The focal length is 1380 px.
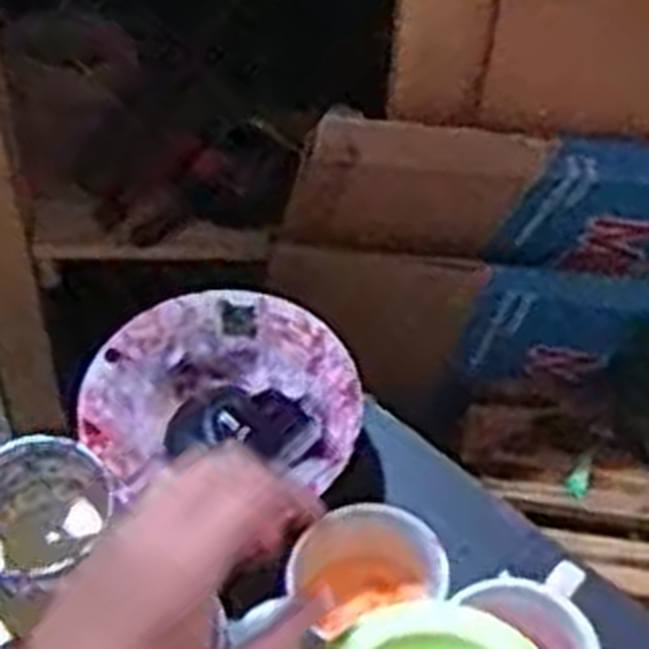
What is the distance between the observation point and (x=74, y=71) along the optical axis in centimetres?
99.8

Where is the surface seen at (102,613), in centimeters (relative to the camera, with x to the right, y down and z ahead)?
(-7.8, 10.2, 49.4)

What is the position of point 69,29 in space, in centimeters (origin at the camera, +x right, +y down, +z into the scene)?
(-17.9, -20.8, 97.3)

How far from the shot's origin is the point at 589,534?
0.950m

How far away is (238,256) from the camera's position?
96.7 cm

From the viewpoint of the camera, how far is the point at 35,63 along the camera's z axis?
982mm

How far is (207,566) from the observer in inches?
19.53

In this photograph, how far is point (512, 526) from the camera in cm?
79.7

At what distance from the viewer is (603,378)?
3.149 feet

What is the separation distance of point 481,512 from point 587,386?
197 millimetres

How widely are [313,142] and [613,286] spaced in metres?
0.250

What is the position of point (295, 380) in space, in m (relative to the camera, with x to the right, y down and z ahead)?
(-0.017, 0.033, 0.825)

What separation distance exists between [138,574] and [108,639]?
24 mm

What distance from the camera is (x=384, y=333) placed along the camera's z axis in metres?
0.949

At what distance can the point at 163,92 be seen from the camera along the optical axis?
1.029 meters

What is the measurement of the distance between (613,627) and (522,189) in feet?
1.029
